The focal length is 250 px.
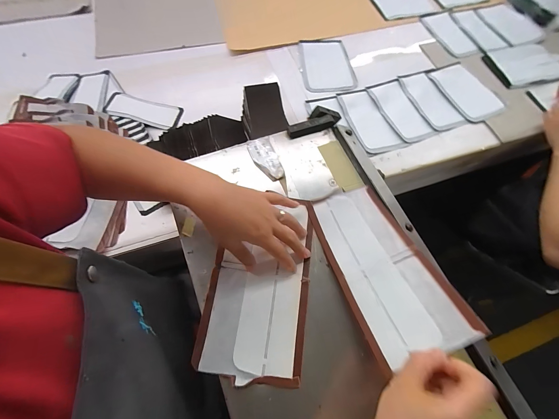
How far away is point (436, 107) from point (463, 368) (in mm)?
589

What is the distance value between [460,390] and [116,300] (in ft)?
0.997

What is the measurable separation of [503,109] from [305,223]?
627 mm

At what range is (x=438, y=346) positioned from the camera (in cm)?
24.4

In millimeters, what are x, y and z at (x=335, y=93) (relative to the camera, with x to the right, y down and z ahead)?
(141, -293, 638)

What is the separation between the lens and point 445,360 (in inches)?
9.08

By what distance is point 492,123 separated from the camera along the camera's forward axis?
23.72 inches

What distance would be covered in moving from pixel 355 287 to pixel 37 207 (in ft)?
1.094

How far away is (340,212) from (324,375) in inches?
8.09

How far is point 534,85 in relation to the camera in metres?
0.652

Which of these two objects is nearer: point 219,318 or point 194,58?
point 219,318

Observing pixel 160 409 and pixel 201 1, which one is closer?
pixel 160 409

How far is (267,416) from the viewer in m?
0.275

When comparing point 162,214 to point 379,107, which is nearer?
point 162,214

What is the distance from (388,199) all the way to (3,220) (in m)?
0.422

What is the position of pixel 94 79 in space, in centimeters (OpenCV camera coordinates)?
(-48.1, -33.8, 66.2)

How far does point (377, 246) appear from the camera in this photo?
33.6 centimetres

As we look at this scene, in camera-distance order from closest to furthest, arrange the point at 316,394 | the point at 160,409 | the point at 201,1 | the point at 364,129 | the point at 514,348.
the point at 160,409 → the point at 316,394 → the point at 364,129 → the point at 201,1 → the point at 514,348

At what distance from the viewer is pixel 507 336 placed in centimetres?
118.6

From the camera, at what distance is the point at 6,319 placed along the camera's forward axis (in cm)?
16.1

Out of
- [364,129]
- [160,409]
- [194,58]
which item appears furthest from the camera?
[194,58]

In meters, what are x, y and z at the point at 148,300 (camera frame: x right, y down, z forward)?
(-0.143, 0.100, 0.277)

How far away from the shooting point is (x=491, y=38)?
716 mm
